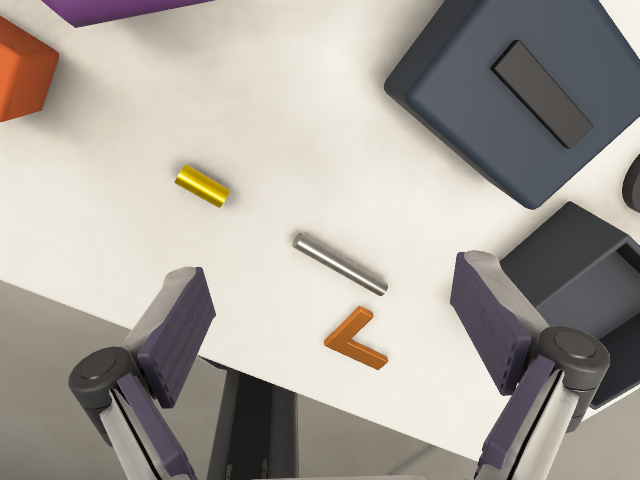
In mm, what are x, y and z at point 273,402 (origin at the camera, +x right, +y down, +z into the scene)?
(-128, 447, 931)

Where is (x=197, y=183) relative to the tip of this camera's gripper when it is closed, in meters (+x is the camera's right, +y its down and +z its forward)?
(-0.090, -0.057, 0.102)

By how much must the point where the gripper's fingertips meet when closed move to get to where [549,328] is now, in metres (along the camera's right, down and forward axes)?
(0.057, 0.006, -0.046)

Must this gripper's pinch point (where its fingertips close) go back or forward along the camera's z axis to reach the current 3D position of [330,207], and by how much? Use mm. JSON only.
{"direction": "forward", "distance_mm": 136}

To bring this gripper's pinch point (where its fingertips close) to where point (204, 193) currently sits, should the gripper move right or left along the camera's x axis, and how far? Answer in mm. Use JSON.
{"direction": "left", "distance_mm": 86}

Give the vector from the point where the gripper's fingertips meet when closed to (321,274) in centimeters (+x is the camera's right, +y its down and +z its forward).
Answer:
(-0.2, 1.4, 17.0)

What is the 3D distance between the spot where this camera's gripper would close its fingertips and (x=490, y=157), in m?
0.13

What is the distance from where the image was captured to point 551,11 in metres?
0.16

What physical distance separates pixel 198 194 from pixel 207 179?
1.2 centimetres

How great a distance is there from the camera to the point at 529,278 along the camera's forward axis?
279mm

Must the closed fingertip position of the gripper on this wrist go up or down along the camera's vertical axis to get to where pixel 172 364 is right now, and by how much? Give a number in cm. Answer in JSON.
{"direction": "down", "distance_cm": 2.1}

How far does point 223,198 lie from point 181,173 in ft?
0.11

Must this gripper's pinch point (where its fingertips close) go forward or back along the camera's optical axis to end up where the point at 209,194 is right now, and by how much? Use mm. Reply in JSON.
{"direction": "forward", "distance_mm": 106}

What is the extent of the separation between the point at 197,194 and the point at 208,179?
0.01 m

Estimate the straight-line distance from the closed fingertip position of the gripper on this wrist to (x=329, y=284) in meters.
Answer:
0.18

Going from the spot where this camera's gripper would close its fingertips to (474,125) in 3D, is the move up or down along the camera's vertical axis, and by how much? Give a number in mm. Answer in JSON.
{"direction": "up", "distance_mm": 80}

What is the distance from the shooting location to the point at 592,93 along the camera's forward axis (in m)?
0.18

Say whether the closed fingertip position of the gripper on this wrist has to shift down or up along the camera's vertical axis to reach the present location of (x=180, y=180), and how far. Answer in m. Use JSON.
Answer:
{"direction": "up", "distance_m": 0.059}

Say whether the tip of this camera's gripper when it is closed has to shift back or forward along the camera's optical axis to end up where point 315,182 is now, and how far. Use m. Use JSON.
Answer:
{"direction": "forward", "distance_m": 0.124}

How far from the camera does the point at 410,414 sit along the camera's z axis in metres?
0.43
